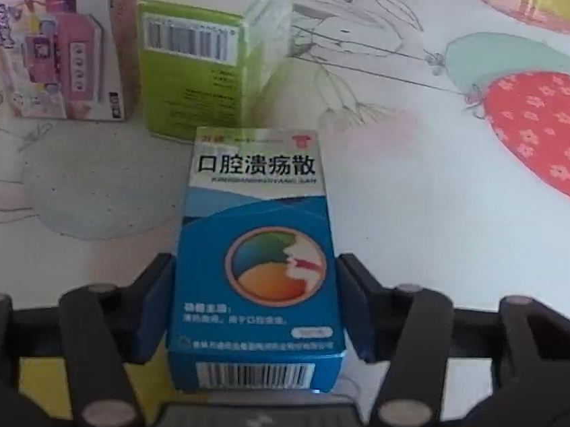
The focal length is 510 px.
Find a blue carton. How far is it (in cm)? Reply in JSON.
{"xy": [255, 307], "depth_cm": 11.3}
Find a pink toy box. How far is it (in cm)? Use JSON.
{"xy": [65, 36], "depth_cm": 19.8}
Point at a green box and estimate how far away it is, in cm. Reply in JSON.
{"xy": [214, 27], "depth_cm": 17.8}
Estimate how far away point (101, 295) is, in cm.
9.3
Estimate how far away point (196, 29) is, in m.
0.180
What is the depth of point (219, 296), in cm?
11.5
